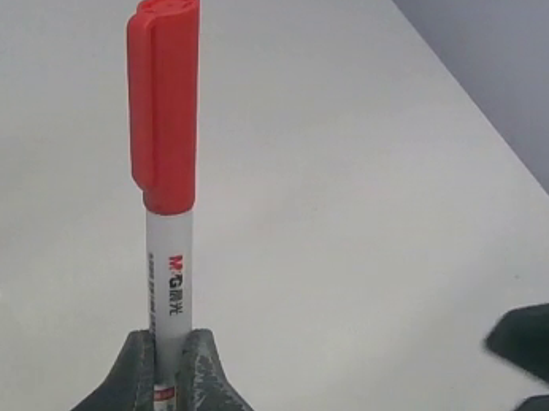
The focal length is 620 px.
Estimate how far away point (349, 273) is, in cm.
42.0
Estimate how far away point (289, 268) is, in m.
0.397
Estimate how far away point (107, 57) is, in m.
0.412
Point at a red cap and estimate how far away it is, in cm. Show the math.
Location: (162, 30)
Endpoints: (129, 102), (195, 103)
Apparent span = √((195 − 129)² + (103 − 102)²) = 66 px
Real span ≈ 1.2 cm
Distance from the camera = focal length × real span ÷ apparent span = 620 × 1.2 ÷ 66 = 11.3 cm
